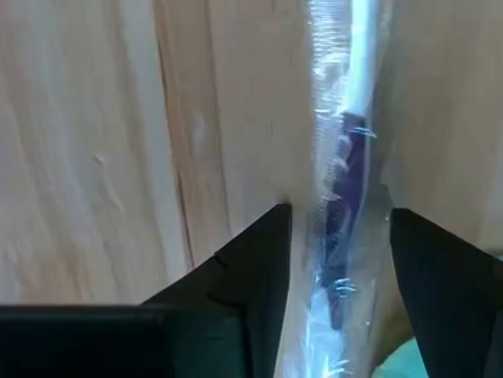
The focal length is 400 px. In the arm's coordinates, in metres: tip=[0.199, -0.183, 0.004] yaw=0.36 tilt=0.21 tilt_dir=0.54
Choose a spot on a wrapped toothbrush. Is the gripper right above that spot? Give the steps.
Wrapped toothbrush: pixel (340, 171)
Where the gripper would land: (338, 229)
Offset right in the picture: about 0.000 m
Offset up in the picture: about 0.017 m
Picture right, in the arm's axes = (cos(yaw), sin(yaw)) = (cos(0.36), sin(0.36)) = (0.936, 0.352)
Picture up, in the arm's axes = (-sin(yaw), cos(yaw)) = (-0.352, 0.936)
Move = offset right * picture right + offset up * picture up = 0.000 * (0.936, 0.352) + 0.017 * (-0.352, 0.936) = (-0.006, 0.016) m
Goal = tip + move = (0.199, -0.183) + (-0.006, 0.016) = (0.193, -0.167) m
Length of the move = sqrt((-0.006)^2 + 0.016^2) = 0.017 m
Lined up (within 0.02 m)? 0.017 < 0.02, so yes
